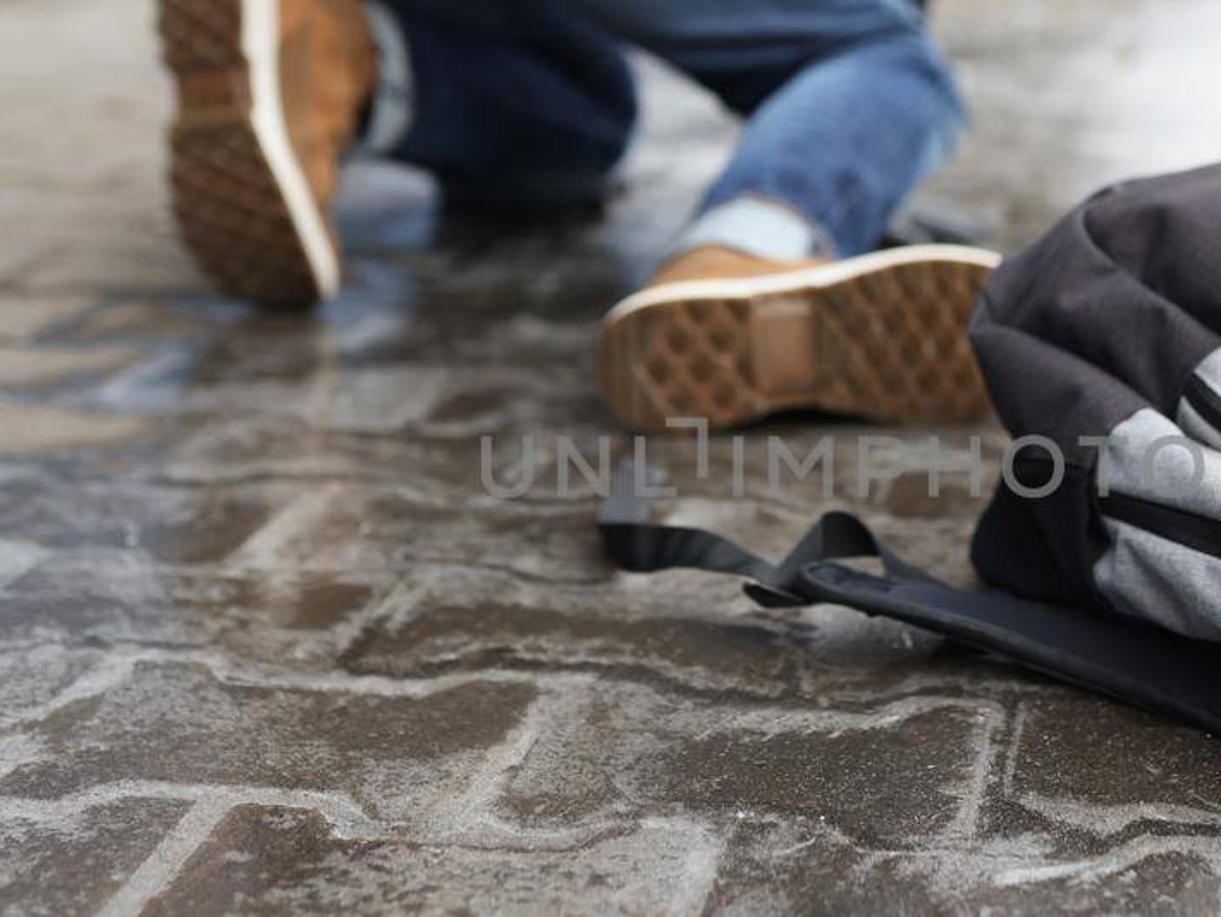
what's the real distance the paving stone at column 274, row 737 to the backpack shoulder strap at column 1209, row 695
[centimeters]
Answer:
About 33.9 centimeters
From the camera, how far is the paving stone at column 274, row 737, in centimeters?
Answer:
About 89.3 centimeters
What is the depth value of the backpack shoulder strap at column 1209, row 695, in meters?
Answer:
About 0.902 meters
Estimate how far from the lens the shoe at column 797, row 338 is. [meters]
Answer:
About 1.205 meters
